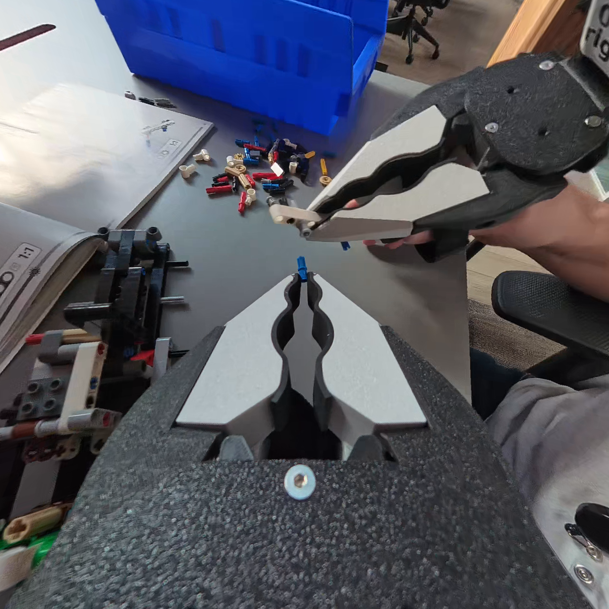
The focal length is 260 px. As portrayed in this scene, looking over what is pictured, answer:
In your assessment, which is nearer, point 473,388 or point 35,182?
point 35,182

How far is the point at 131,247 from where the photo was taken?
177 millimetres

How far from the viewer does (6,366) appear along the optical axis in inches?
5.96

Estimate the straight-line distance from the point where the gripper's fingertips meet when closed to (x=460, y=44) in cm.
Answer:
401.1

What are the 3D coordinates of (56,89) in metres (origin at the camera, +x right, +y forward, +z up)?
(-0.274, 0.282, 0.237)

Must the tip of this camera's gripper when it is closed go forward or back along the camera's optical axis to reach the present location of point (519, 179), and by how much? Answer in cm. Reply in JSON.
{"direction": "back", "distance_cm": 2.1}

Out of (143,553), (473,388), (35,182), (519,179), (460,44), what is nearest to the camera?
(143,553)

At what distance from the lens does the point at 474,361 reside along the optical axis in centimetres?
36.5

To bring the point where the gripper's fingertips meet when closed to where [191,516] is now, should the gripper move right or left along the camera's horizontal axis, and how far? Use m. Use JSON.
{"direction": "left", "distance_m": 0.020}

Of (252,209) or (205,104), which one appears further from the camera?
(205,104)

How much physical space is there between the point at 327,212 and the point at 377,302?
8.3cm

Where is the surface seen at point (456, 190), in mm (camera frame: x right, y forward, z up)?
(82, 138, 62)

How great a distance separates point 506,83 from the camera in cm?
13.8

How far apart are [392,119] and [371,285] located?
114 mm

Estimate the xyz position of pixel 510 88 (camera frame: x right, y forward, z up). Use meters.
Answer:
(0.111, 0.138, 0.116)

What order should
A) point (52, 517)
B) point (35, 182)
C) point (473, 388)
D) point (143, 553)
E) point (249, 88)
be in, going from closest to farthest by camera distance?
point (143, 553), point (52, 517), point (35, 182), point (249, 88), point (473, 388)

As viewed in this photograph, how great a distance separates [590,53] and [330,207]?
142mm

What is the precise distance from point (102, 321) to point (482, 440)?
138 mm

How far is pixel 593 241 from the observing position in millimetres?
190

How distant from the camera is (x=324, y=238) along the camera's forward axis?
0.529 ft

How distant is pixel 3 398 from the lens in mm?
144

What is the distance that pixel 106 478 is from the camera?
54mm

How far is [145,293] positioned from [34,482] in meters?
0.112

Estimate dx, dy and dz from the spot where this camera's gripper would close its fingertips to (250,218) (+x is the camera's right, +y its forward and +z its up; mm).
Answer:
(-49, 81, 64)

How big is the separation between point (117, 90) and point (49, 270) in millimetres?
277

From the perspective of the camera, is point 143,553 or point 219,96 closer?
point 143,553

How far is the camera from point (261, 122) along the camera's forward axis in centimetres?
30.3
